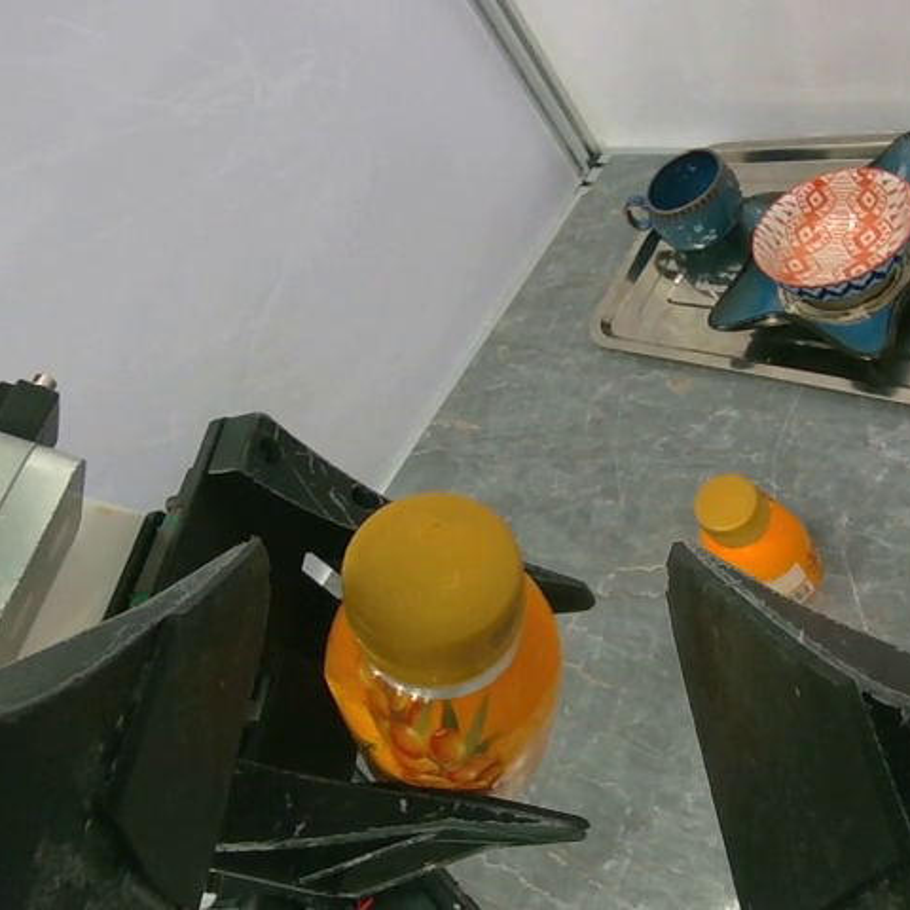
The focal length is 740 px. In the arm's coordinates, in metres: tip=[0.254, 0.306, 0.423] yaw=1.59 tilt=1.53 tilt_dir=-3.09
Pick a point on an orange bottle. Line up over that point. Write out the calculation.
Orange bottle: pixel (446, 649)
Going straight down, the gripper lands at: (502, 584)
Error right in the picture: about -0.012 m
Error up in the picture: about -0.013 m
Picture right, in the arm's axes = (cos(yaw), sin(yaw)) = (cos(1.59), sin(1.59)) = (-0.019, 1.000)
Picture up, in the arm's axes = (-sin(yaw), cos(yaw)) = (-1.000, -0.019)
Move = error right * picture right + error up * picture up = -0.012 * (-0.019, 1.000) + (-0.013) * (-1.000, -0.019) = (0.013, -0.012) m
New position = tip + move = (0.254, 0.306) + (0.013, -0.012) = (0.267, 0.294) m
Distance to move = sqrt(0.013^2 + (-0.012)^2) = 0.018 m
Lined up to begin with (within 0.02 m)? 0.018 < 0.02, so yes
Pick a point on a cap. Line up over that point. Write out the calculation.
Cap: pixel (433, 564)
Going straight down, the gripper lands at: (502, 584)
Error right in the picture: about -0.012 m
Error up in the picture: about 0.005 m
Picture right, in the arm's axes = (cos(yaw), sin(yaw)) = (cos(1.59), sin(1.59)) = (-0.019, 1.000)
Picture up, in the arm's axes = (-sin(yaw), cos(yaw)) = (-1.000, -0.019)
Move = error right * picture right + error up * picture up = -0.012 * (-0.019, 1.000) + 0.005 * (-1.000, -0.019) = (-0.005, -0.012) m
New position = tip + move = (0.254, 0.306) + (-0.005, -0.012) = (0.249, 0.294) m
Distance to move = sqrt((-0.005)^2 + (-0.012)^2) = 0.013 m
Lined up to begin with (within 0.02 m)? 0.013 < 0.02, so yes
